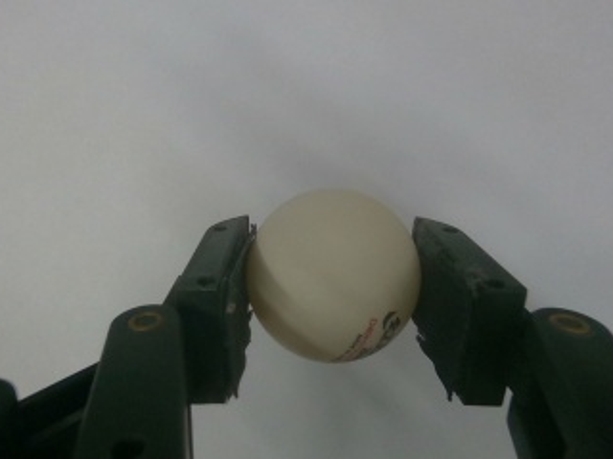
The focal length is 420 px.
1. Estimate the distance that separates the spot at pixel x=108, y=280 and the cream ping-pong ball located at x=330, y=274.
Roughly 13.5 cm.
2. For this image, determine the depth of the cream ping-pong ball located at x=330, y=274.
Roughly 7.1 cm.
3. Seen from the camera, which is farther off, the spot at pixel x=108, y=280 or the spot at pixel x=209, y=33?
The spot at pixel x=209, y=33.
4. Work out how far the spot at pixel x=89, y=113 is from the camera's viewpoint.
Roughly 18.9 cm.
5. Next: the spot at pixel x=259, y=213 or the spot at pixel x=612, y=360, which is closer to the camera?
The spot at pixel x=612, y=360.
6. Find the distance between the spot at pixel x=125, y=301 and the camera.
Roughly 17.1 cm.
